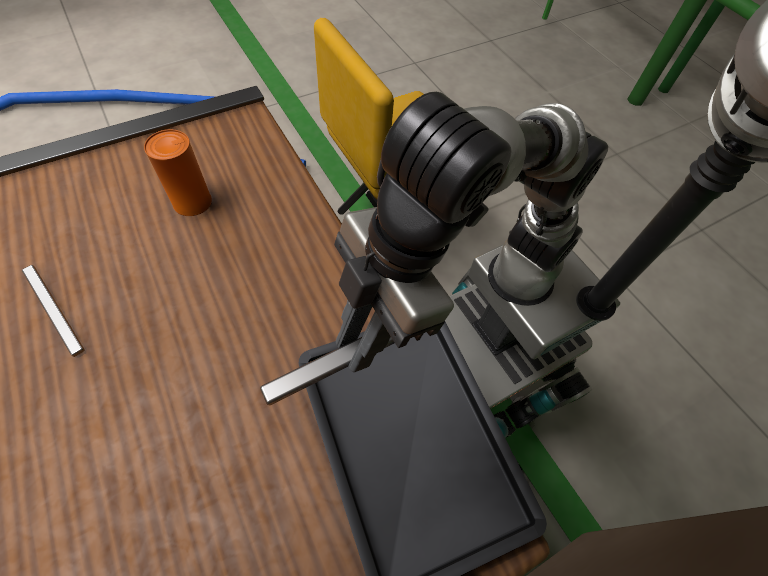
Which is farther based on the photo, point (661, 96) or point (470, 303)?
point (661, 96)

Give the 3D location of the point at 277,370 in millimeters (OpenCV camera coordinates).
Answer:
(-211, 164, 912)

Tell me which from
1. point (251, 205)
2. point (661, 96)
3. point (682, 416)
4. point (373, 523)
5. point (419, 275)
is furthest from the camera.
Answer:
point (661, 96)

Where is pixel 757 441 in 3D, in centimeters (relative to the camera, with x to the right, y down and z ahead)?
(143.6, 59.0, 176.7)

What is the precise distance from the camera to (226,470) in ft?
2.662

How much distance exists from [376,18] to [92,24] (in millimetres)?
1827

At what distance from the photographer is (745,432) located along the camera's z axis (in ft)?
5.850

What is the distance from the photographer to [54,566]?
725mm

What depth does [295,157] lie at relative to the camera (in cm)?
122.1

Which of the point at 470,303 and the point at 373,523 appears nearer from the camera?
the point at 373,523

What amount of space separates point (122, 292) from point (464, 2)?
3.323 m

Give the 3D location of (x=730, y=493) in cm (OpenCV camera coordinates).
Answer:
(125.3, 74.3, 166.3)

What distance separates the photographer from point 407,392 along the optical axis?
0.899 meters

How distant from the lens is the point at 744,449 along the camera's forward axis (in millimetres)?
1748

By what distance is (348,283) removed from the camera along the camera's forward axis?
410mm

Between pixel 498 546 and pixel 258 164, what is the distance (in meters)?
1.009

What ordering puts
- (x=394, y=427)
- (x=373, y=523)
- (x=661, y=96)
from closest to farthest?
1. (x=373, y=523)
2. (x=394, y=427)
3. (x=661, y=96)

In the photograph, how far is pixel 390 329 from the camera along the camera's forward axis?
16.21 inches

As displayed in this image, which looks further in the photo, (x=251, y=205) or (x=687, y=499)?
(x=687, y=499)

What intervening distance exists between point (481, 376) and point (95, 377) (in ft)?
3.121

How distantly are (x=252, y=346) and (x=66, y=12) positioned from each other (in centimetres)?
332.0

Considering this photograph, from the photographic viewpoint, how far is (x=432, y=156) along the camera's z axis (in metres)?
0.303

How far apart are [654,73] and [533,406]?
2.250 metres
